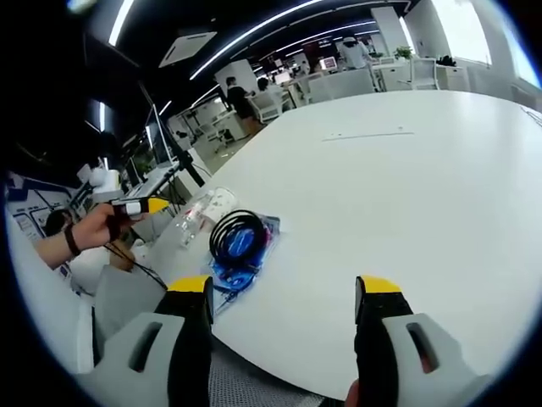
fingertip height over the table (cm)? 10.6
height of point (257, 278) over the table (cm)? 0.0
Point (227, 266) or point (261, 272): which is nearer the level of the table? point (261, 272)
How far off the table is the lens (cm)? 22.2
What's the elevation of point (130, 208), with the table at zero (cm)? 17.9
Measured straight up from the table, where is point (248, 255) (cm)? 2.7
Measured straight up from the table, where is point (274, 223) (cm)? 2.3
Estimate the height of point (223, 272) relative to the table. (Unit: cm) 2.8
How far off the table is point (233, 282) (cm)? 1.7
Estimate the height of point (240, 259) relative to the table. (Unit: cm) 2.8
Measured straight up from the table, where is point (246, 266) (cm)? 1.8
